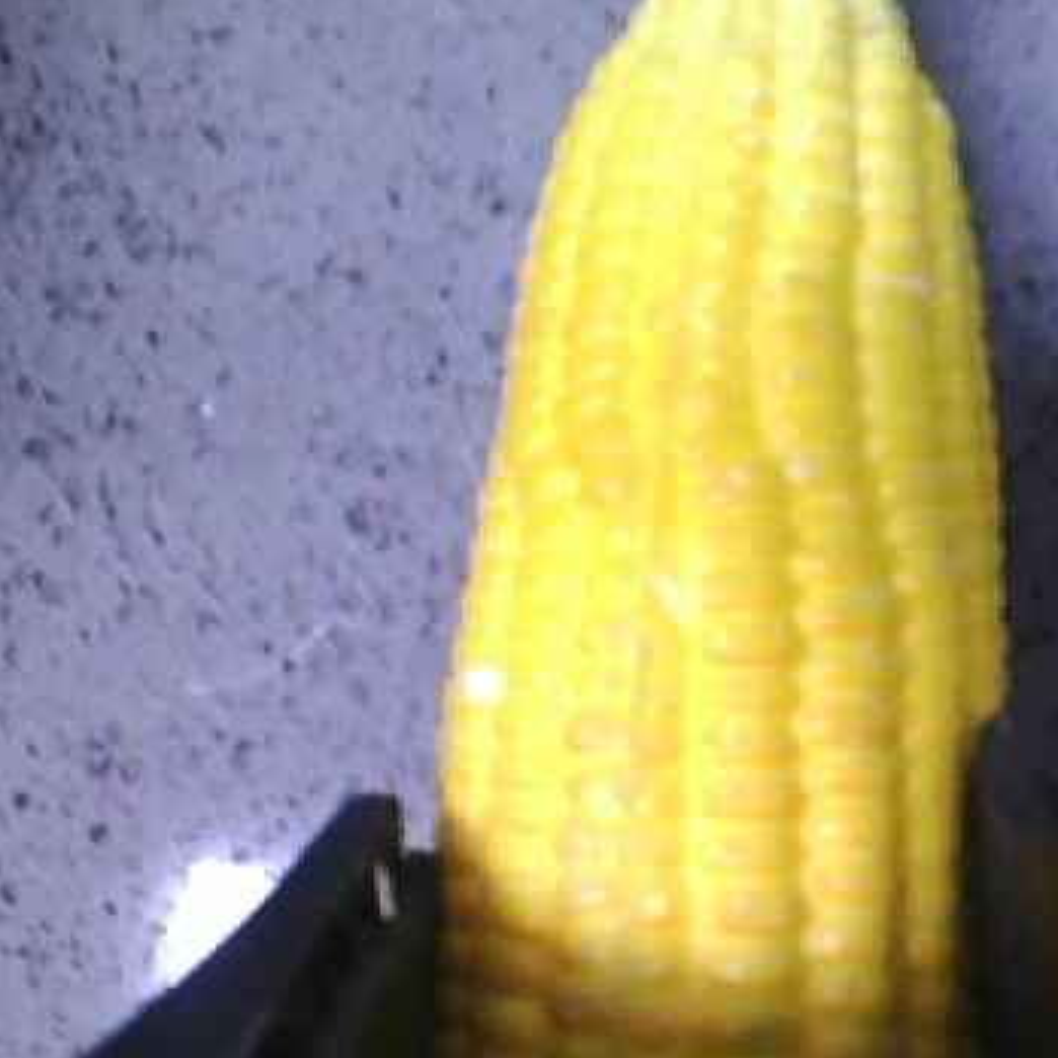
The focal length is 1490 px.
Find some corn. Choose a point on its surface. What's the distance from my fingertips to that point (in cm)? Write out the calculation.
Where the fingertips would meet: pixel (707, 902), depth ≈ 11.7 cm
Corn: pixel (728, 655), depth ≈ 10.1 cm
Forward = object depth - fingertip depth = 10.1 - 11.7 = -1.6 cm
Right of the fingertips ≈ 0.1 cm
Down from the fingertips ≈ -2.1 cm
Total distance = sqrt(forward^2 + right^2 + down^2) = sqrt((-1.6)^2 + 0.1^2 + (-2.1)^2) = 2.6 cm
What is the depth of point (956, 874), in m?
0.100
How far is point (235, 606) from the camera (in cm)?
17.4
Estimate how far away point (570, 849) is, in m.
0.098
